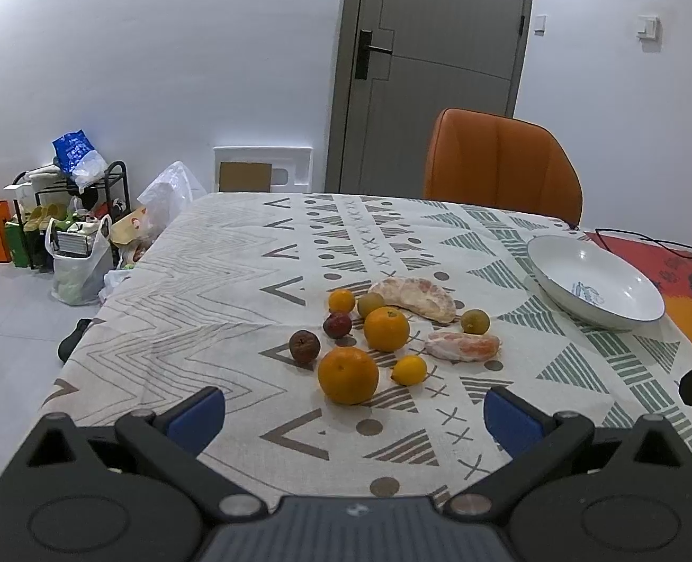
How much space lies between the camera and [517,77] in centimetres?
162.9

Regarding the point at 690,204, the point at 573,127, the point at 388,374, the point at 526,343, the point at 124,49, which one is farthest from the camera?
the point at 124,49

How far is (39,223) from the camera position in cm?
152.1

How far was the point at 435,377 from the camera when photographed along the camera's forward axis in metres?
0.31

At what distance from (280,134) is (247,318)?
5.089 feet

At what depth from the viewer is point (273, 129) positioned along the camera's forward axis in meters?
1.70

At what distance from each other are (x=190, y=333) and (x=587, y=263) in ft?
1.72

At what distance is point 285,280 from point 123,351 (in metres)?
0.18

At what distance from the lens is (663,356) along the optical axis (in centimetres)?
35.2

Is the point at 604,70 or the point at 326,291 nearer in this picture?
the point at 326,291

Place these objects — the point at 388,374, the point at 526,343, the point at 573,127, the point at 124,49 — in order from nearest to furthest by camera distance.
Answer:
the point at 388,374, the point at 526,343, the point at 573,127, the point at 124,49

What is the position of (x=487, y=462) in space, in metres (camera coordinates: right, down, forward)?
(0.097, 0.125, 0.238)

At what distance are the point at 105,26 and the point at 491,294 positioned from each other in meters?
2.00

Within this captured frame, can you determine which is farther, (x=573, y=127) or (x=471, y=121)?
(x=573, y=127)

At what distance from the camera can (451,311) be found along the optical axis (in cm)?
37.7

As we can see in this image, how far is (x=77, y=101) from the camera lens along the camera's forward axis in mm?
1468

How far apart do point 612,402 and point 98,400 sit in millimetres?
437

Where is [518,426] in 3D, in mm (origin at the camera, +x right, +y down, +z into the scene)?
(53, 44, 107)

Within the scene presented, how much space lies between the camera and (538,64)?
1466mm

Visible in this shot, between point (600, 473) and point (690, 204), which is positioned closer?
point (600, 473)

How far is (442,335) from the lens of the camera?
334 mm

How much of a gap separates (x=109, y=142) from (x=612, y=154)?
216.2 cm

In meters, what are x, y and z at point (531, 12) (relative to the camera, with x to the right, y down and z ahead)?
(0.885, -1.318, 1.428)
